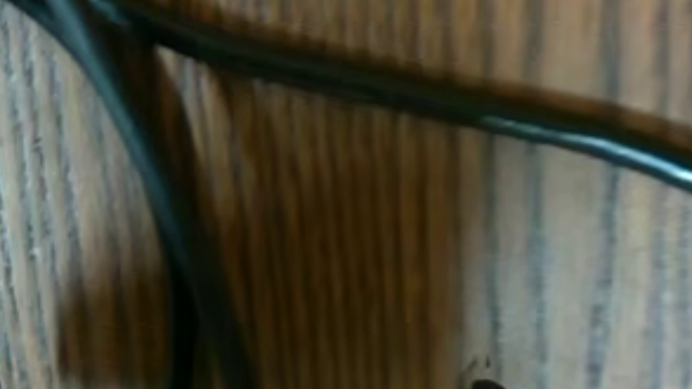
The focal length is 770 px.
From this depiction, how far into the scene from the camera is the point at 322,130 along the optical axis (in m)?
0.098

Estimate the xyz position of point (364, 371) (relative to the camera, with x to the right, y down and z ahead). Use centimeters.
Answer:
(0.2, 2.5, 11.0)

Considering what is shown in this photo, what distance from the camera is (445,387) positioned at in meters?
0.112

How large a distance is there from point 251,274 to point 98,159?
0.026 meters

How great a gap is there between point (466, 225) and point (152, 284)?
4.2 centimetres

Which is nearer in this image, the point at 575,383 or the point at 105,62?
the point at 105,62

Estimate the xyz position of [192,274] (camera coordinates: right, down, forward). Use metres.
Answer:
(-0.020, 0.011, 0.100)

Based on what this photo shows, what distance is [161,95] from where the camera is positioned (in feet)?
0.308

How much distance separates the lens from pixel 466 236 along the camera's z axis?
0.345 feet

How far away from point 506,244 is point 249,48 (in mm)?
43

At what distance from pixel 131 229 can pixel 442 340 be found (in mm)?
45

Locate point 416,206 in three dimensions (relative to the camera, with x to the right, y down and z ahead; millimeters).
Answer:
(9, 1, 103)

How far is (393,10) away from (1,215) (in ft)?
0.187

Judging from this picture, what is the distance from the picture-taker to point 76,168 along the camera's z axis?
3.76 inches

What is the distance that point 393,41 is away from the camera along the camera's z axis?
9.6 centimetres

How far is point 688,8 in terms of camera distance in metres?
0.099

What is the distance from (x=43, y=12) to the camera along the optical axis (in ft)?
0.289

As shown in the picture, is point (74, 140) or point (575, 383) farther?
point (575, 383)

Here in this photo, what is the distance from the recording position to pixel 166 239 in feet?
0.324

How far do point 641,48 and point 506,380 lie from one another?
0.048 m
